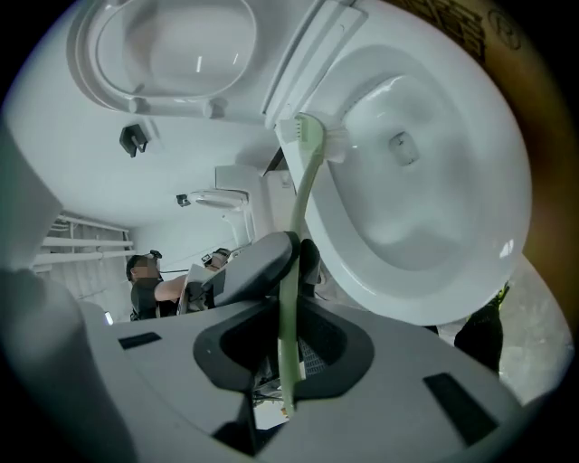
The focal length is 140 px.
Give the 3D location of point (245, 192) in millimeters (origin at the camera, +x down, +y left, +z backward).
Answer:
(-297, 338, -1006)

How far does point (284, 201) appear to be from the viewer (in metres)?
1.170

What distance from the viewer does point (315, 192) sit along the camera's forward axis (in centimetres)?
28.4

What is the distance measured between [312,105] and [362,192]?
24.8 centimetres

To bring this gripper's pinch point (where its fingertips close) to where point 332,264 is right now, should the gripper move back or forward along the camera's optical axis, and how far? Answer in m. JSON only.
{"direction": "forward", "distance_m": 0.150}

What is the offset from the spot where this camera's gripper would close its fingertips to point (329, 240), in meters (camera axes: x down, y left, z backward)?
(-0.034, -0.085, -0.149)

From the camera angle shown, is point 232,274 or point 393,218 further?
point 393,218

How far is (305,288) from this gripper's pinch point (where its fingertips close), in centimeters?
2.1

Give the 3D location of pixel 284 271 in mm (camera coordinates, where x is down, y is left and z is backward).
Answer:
(29, 3, -92)

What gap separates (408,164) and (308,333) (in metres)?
0.482

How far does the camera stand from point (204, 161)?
1.015 metres

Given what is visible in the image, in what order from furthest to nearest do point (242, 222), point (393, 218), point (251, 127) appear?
point (242, 222), point (251, 127), point (393, 218)

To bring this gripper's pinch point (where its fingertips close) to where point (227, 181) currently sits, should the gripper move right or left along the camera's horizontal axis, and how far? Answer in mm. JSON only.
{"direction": "left", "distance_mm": 455}

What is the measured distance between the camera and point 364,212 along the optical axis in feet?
1.065

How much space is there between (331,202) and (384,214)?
0.504 feet

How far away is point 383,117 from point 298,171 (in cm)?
26.5

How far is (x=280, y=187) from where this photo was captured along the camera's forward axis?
1.166 metres

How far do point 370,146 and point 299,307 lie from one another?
0.439m

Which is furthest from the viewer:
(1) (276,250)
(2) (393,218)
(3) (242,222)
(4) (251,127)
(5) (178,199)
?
(3) (242,222)

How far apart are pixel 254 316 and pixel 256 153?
4.262ft

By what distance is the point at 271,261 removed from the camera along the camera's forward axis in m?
0.090

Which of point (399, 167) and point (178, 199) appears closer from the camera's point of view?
point (399, 167)

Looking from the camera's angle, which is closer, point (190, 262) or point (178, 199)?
point (178, 199)

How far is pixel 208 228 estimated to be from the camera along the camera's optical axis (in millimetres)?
2692

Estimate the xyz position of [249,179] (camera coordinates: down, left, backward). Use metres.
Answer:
(-0.401, 0.315, -1.010)

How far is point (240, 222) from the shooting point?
2261 mm

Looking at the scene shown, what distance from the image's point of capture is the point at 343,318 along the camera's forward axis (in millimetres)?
66
